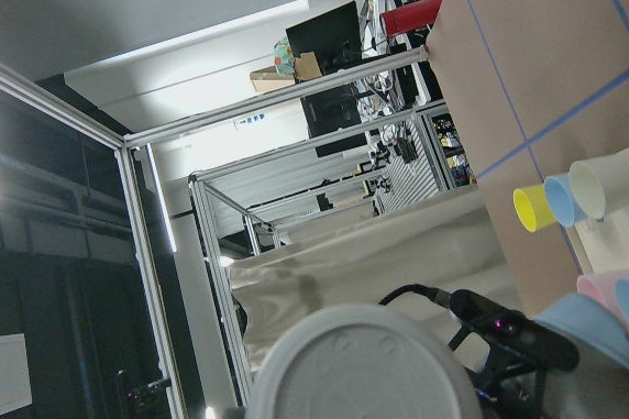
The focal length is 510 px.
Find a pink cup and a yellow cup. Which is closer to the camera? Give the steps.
Pink cup: at (597, 286), depth ≈ 71.1 cm
Yellow cup: at (531, 207), depth ≈ 85.6 cm
Comparison: 71.1 < 85.6
Closer: pink cup
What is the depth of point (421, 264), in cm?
191.0
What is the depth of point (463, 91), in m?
1.276
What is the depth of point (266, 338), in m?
1.893
